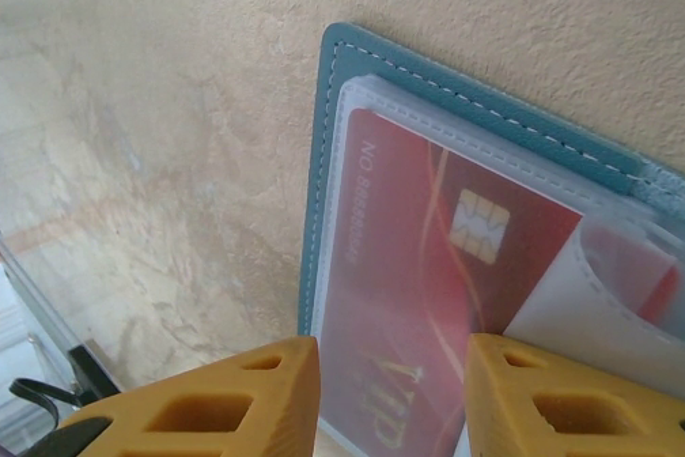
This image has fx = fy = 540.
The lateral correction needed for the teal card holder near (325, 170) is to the left.
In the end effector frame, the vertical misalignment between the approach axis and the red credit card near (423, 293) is 9 millimetres up.
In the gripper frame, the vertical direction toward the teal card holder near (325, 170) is up.
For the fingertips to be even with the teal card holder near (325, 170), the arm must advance 27 millimetres.
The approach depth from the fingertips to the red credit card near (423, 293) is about 7 millimetres.
